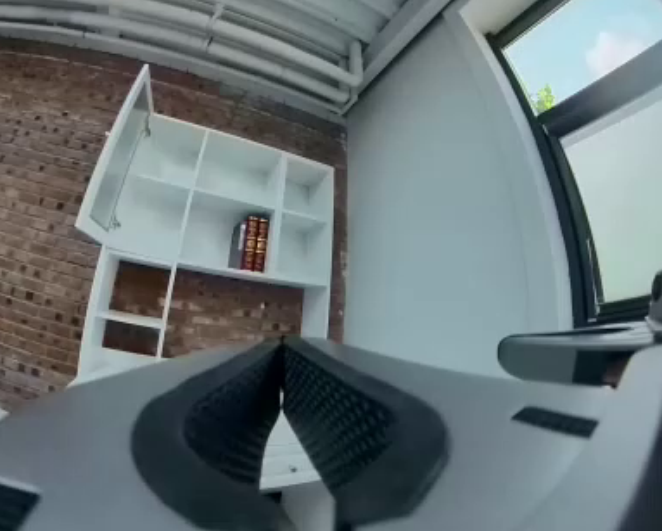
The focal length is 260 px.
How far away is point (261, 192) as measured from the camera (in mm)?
1373

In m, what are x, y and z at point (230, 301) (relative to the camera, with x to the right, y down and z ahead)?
(-0.505, 0.200, 1.291)

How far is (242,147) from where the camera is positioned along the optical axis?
45.05 inches

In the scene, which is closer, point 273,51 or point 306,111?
point 273,51

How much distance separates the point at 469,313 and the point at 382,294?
0.49 m

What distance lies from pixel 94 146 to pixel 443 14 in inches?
84.42

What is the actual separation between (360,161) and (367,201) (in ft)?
1.05

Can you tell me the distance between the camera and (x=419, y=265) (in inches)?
49.98

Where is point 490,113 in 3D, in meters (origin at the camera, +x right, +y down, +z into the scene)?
(0.714, -0.606, 0.949)

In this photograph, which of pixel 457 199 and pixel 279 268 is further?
pixel 279 268

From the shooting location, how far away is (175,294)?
114.1 cm

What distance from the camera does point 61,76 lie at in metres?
0.78

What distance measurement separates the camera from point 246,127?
143.6 cm

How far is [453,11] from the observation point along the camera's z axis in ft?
3.28

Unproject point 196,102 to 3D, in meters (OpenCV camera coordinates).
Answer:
(-0.817, -0.996, 1.263)

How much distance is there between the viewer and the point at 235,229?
1212 millimetres

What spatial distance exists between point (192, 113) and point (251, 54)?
52.1cm

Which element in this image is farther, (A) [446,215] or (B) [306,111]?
(B) [306,111]

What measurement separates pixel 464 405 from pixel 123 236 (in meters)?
1.29

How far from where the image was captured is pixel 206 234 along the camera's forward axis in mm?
1189

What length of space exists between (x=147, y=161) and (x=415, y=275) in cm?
144.4
